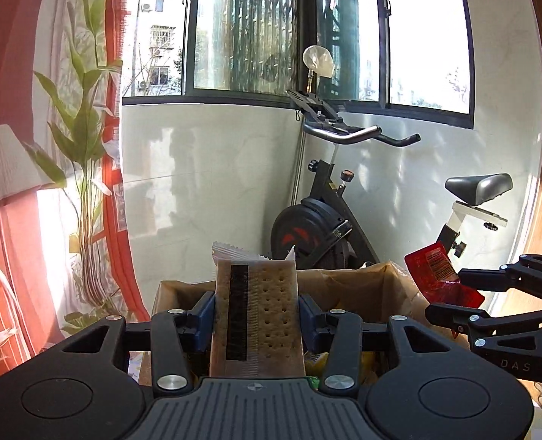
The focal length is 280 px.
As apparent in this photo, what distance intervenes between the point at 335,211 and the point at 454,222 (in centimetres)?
50.0

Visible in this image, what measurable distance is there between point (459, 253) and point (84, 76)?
3.804 feet

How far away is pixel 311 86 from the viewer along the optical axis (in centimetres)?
148.8

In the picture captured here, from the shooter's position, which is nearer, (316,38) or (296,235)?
(296,235)

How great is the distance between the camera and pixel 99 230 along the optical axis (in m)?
0.668

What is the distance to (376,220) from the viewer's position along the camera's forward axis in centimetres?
130.6

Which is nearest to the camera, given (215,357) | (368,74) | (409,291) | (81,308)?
(215,357)

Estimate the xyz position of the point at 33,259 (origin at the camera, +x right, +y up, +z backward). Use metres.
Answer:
(-0.443, -0.069, -0.392)

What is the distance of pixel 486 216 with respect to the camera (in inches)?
26.86

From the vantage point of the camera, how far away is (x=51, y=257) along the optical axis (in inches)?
17.97

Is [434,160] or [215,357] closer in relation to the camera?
[215,357]

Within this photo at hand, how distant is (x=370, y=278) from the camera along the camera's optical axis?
35.5 centimetres

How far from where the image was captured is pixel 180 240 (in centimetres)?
125.3

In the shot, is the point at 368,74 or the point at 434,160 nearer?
the point at 434,160

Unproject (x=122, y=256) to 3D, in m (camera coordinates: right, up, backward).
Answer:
(-0.460, -0.111, -0.791)

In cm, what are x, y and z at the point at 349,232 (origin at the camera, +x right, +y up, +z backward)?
(31.7, -4.7, -111.8)

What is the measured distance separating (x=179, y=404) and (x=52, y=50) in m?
0.627

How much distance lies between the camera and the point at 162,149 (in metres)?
1.088

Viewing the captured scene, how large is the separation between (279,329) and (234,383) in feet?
0.221

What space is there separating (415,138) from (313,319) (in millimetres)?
1120

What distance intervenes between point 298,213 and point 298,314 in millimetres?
1166

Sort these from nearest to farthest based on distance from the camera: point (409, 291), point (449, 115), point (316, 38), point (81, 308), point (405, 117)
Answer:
point (409, 291) < point (81, 308) < point (449, 115) < point (405, 117) < point (316, 38)

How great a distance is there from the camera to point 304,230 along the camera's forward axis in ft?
4.197
